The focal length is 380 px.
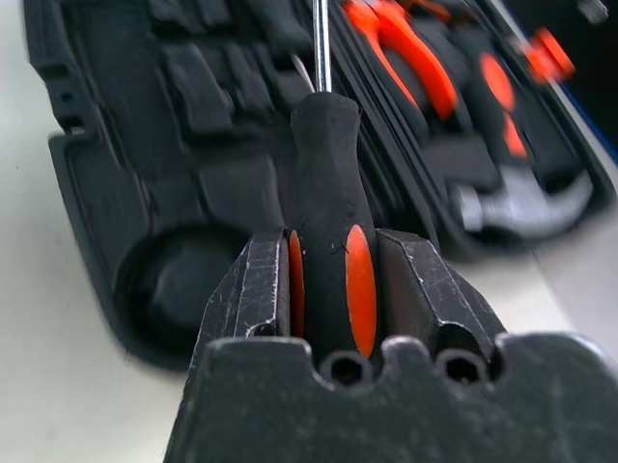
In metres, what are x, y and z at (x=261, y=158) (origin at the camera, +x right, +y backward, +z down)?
(-0.020, -0.174, -0.033)

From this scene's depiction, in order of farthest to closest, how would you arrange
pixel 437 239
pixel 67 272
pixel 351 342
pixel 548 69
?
pixel 548 69 → pixel 437 239 → pixel 67 272 → pixel 351 342

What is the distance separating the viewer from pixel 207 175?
6.42 inches

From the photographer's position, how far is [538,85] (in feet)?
0.848

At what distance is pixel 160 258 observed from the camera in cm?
14.6

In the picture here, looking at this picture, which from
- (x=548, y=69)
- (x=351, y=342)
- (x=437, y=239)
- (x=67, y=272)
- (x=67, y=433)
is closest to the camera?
(x=351, y=342)

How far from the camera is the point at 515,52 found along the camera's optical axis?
0.872ft

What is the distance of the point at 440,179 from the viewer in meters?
0.201

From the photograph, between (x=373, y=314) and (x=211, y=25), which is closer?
(x=373, y=314)

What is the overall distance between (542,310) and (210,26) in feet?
0.814

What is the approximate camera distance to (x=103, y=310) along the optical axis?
128 millimetres

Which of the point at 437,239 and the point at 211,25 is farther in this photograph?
the point at 211,25

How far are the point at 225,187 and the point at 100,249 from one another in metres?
0.054

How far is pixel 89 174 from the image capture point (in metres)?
0.144

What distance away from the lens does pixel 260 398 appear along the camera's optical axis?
0.043 m

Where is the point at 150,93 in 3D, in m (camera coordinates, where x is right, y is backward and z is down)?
(-0.076, -0.186, -0.067)

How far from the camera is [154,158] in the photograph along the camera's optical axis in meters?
0.167

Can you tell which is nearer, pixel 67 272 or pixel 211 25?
pixel 67 272

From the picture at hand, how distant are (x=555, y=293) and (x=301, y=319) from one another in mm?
212

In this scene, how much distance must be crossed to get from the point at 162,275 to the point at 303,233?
0.082 m

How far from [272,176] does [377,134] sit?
0.060 m

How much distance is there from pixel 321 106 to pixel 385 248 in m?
0.040

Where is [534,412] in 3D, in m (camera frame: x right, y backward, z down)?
(0.024, -0.040, 0.019)
